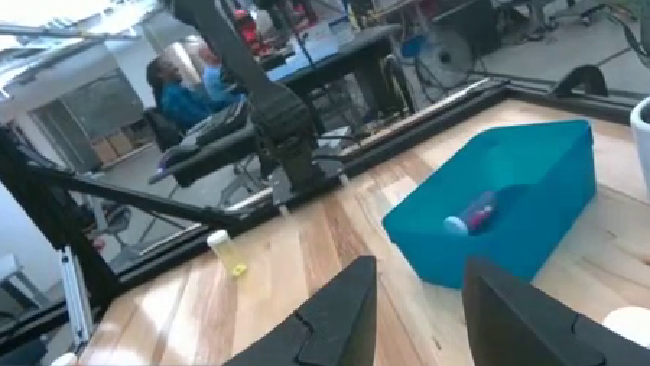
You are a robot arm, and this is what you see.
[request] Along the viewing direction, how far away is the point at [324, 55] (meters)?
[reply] roughly 1.409 m
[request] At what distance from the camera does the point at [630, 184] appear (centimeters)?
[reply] roughly 39.6 cm
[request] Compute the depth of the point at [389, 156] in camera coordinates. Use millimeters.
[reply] roughly 775 mm
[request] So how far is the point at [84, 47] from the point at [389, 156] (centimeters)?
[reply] roughly 359.2 cm
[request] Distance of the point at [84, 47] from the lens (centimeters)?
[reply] roughly 368.4 cm
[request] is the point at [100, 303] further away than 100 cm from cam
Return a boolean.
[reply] false
